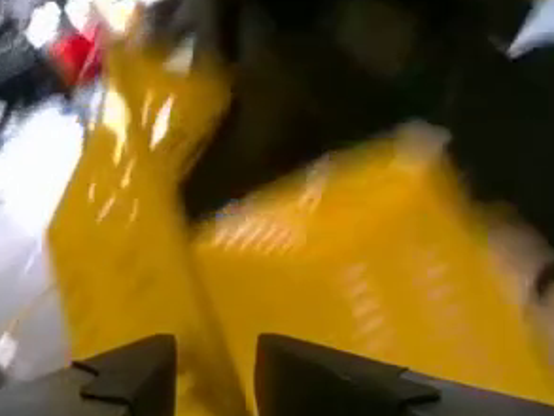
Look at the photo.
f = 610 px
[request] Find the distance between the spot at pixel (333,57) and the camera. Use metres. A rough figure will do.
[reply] 0.14 m.
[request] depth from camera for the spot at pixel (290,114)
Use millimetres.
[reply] 153 mm.
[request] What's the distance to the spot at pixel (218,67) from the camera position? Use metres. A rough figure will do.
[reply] 0.16 m.
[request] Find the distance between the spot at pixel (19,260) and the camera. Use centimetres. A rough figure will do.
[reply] 305 cm.
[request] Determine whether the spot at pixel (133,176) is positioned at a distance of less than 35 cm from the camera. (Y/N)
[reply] Y.
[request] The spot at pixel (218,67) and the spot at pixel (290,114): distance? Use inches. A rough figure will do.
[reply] 1 in.
